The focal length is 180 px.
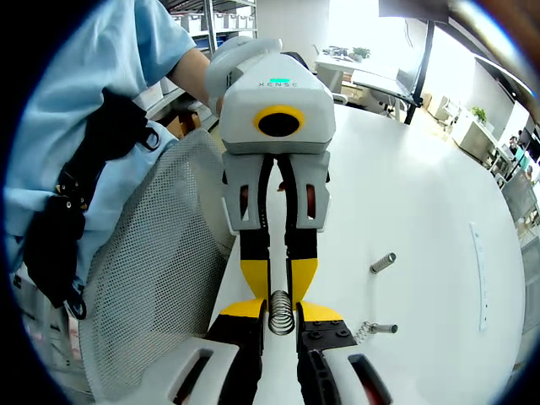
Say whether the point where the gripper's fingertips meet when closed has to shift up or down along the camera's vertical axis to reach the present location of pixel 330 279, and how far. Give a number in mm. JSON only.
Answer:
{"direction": "down", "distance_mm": 33}

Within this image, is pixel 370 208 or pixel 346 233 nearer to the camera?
pixel 346 233

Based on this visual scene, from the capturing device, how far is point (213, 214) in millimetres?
301

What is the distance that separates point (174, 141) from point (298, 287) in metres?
0.26

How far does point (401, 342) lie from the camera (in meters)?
0.17

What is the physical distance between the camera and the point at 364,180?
1.129 feet

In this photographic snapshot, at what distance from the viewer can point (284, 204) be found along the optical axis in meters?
0.31

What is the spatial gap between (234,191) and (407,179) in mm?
419

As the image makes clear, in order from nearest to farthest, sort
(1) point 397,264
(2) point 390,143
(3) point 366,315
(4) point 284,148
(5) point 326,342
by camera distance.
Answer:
(5) point 326,342
(4) point 284,148
(3) point 366,315
(1) point 397,264
(2) point 390,143

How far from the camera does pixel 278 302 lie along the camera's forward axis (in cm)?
11.3

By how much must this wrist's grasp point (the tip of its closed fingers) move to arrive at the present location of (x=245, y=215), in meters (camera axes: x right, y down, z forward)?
(-0.028, -0.061, 0.004)

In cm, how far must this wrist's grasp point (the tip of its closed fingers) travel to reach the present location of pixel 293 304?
1.2

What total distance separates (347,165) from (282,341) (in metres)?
0.36

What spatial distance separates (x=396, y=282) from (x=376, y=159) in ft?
0.98

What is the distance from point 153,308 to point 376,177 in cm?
47.7

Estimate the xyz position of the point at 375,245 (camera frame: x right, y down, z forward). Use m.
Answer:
(0.163, 0.050, 0.267)

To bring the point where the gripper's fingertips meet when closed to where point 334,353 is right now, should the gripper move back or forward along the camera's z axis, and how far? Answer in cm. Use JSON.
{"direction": "back", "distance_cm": 7.5}

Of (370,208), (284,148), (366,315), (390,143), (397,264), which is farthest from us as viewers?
(390,143)

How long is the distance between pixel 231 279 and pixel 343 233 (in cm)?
19.2

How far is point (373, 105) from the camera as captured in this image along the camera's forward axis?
200.8 centimetres

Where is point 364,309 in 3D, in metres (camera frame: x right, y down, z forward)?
(0.126, 0.138, 0.214)

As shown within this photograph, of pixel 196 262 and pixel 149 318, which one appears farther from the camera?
pixel 196 262

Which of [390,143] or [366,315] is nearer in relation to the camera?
[366,315]

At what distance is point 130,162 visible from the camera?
0.15 meters

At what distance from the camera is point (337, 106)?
0.55m

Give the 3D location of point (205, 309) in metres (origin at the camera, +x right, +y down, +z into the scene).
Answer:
(-0.123, 0.159, 0.255)

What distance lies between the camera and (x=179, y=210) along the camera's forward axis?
0.24 metres
